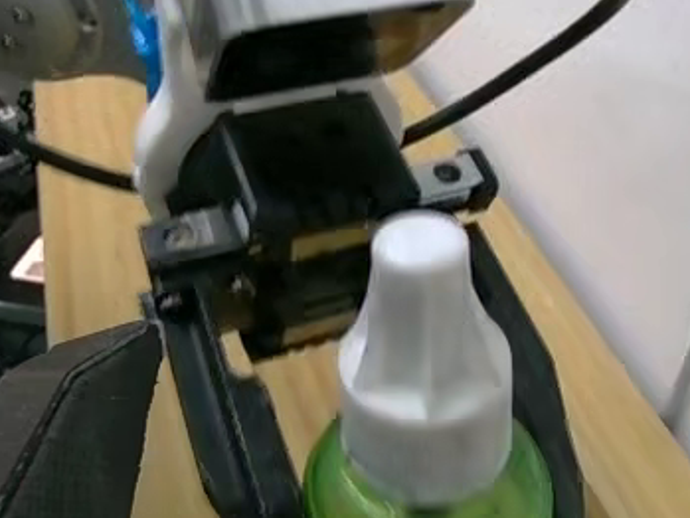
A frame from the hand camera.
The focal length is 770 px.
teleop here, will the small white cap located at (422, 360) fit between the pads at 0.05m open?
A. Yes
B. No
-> A. Yes
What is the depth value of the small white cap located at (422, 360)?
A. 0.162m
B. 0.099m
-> B. 0.099m
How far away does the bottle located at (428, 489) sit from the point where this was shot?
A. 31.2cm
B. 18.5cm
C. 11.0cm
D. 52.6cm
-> C. 11.0cm
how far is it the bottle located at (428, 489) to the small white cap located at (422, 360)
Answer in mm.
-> 23mm.
